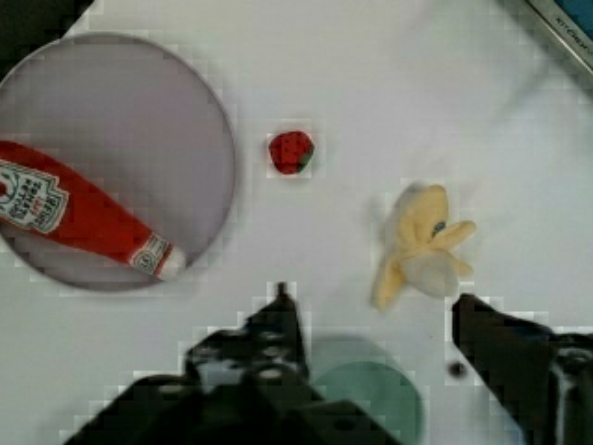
Range to point (x=45, y=377)? In centimeters, please. Digits only.
Answer:
55.9
Now find how far the grey plate at (x=145, y=102) is from the strawberry at (x=291, y=151). In centimeters, please. Digits only.
Answer:
15.6
Distance from camera: which is greater, the ketchup bottle at (x=65, y=212) or the white tabletop at (x=384, y=91)?
Answer:
white tabletop
